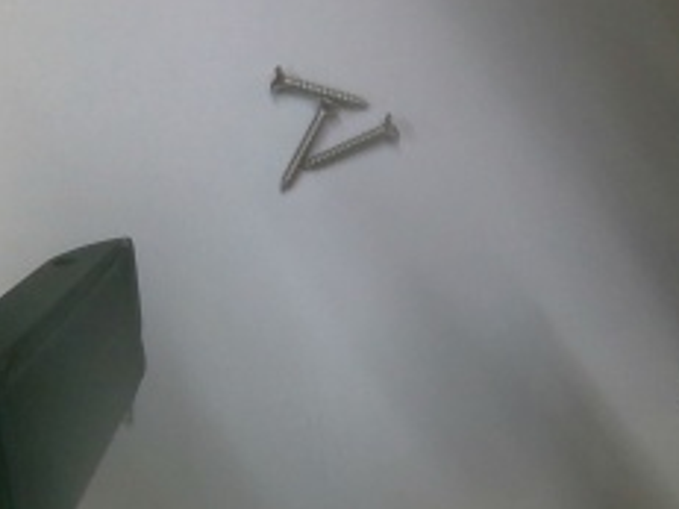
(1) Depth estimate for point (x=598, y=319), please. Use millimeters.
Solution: 146 millimeters
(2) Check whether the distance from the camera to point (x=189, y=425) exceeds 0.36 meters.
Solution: no
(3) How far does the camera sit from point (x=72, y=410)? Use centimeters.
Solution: 7.7 centimeters
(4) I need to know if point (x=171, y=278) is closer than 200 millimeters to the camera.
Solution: yes
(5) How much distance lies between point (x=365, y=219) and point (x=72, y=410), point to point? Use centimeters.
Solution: 9.0 centimeters
